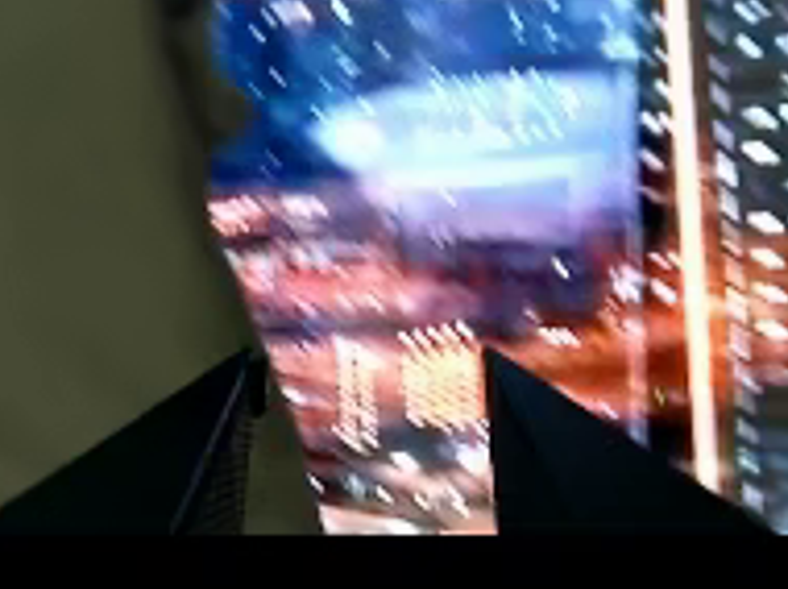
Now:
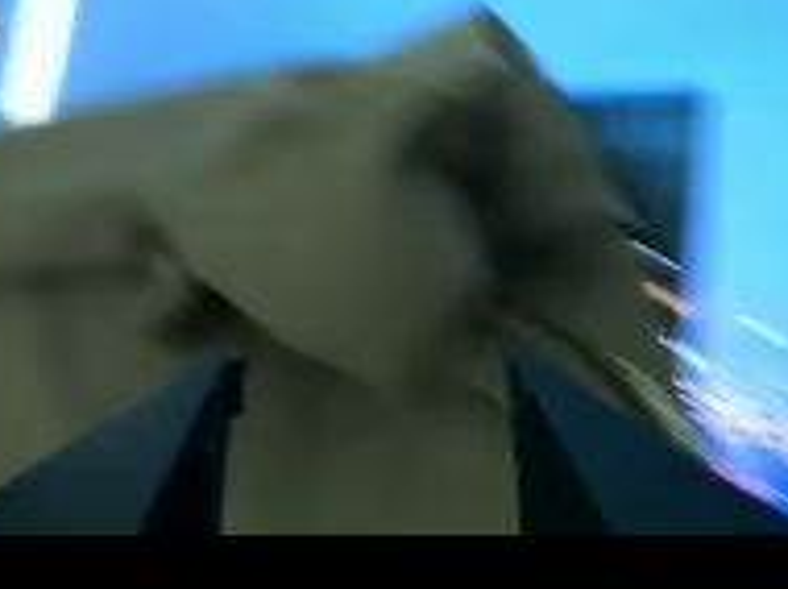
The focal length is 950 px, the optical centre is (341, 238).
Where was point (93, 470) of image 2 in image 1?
on the gripper
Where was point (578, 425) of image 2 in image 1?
on the gripper
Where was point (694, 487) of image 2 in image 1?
on the gripper
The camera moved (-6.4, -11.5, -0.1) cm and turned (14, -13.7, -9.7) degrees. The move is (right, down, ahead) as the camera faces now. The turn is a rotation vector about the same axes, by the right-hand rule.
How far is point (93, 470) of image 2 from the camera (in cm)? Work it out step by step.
In image 1: it moves with the camera, so can't triangulate
Depth by eye ~ 15.2 cm
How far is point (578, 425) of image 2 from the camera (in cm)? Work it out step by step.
In image 1: it moves with the camera, so can't triangulate
Depth by eye ~ 16.1 cm
